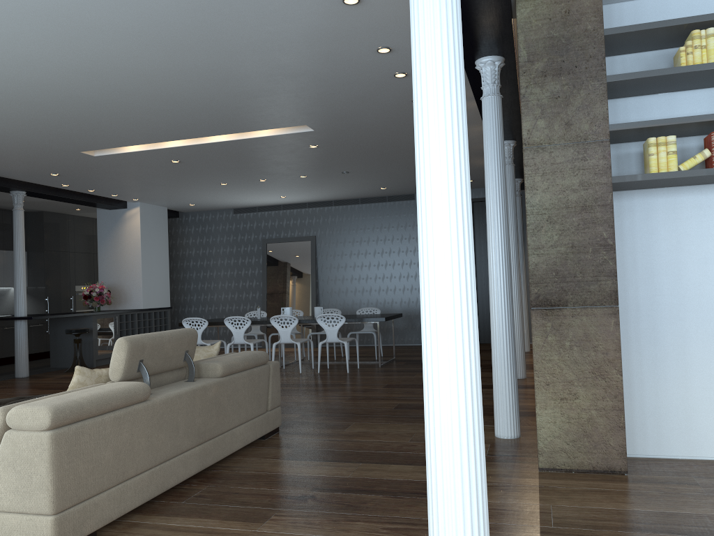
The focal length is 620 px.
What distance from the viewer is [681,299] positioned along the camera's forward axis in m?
3.97

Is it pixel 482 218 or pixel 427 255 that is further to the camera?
pixel 482 218

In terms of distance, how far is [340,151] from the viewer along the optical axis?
8219 mm

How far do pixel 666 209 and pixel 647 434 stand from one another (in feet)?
4.81

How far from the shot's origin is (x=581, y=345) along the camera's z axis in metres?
3.75

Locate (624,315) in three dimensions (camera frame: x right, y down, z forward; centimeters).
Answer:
(176, 31, 406)

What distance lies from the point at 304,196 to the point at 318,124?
5254mm

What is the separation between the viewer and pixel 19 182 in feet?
31.2

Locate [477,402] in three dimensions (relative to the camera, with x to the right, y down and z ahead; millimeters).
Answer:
(364, 404, 1861)

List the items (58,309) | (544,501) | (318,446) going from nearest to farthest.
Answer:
(544,501) → (318,446) → (58,309)

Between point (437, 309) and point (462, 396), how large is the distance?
0.27m

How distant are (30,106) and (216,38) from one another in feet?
8.11

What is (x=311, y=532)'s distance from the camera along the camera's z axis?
2990 mm

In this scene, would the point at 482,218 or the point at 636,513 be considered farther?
the point at 482,218

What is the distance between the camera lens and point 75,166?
8503 millimetres

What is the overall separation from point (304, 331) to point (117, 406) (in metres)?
9.50

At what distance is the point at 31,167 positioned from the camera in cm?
843

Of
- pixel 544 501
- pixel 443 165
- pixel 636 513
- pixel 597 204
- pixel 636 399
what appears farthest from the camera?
pixel 636 399

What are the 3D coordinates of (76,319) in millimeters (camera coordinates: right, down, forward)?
(-4842, 896, 10668)

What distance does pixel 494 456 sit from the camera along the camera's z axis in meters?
4.19

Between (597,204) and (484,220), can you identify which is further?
(484,220)

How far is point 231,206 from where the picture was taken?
512 inches

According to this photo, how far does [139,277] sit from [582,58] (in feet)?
32.6
